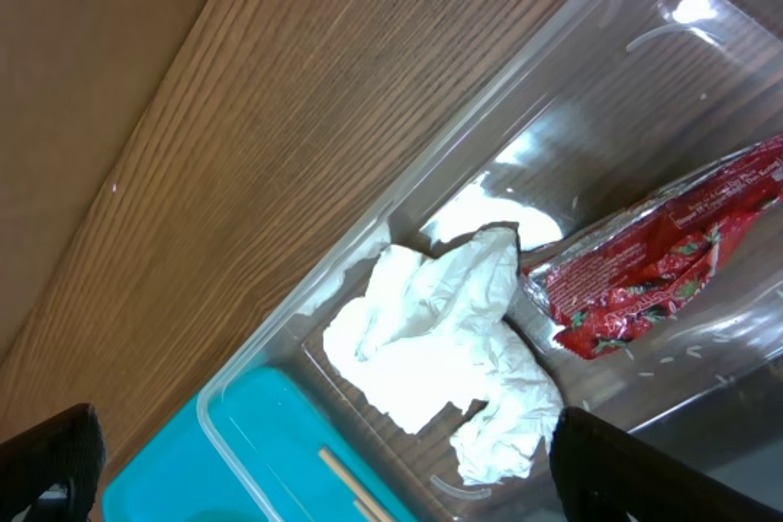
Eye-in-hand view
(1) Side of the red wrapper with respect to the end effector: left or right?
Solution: Right
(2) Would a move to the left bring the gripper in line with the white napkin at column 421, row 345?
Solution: No
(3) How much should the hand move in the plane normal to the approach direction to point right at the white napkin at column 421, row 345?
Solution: Right by 5.3 cm, then down by 8.2 cm
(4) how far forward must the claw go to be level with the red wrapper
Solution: Approximately 11.8 cm
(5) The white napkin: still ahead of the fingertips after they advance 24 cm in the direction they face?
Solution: No
